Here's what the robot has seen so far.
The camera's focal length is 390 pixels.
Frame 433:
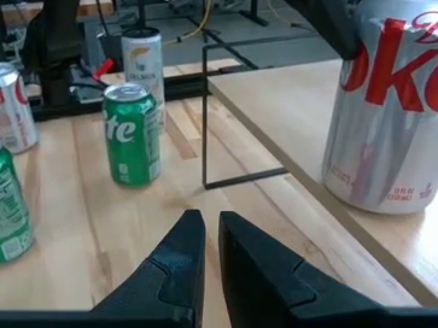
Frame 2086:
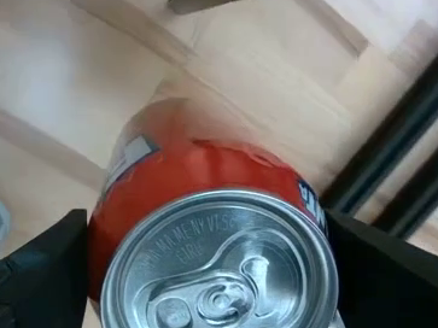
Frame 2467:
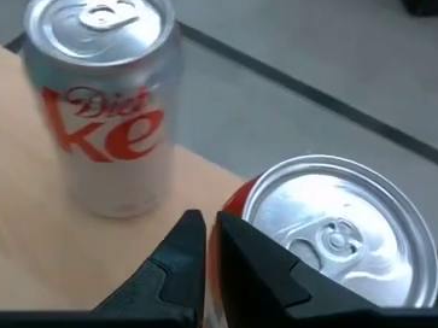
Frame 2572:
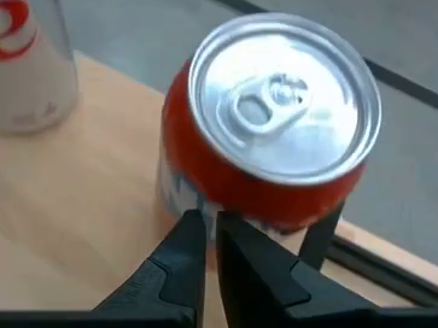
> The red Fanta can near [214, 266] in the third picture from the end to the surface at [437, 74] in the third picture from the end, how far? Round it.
10 in
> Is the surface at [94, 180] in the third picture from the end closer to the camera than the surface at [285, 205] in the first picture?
Yes
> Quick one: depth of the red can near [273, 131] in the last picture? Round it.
4 in
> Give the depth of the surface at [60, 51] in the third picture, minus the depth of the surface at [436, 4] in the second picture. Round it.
-6 in
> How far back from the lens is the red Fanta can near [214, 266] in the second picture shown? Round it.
3 in
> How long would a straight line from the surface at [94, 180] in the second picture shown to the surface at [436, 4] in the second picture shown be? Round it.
10 in
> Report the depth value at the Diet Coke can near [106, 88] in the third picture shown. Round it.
5 in
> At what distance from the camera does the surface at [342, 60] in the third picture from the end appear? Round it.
11 in
